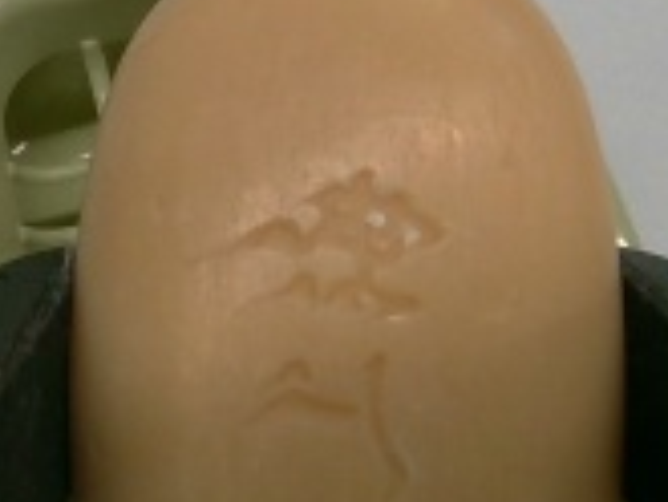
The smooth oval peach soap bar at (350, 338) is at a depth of 75mm.
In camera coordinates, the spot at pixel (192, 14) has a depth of 85mm.
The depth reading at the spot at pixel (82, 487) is 80mm.
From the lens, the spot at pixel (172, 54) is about 83mm away.
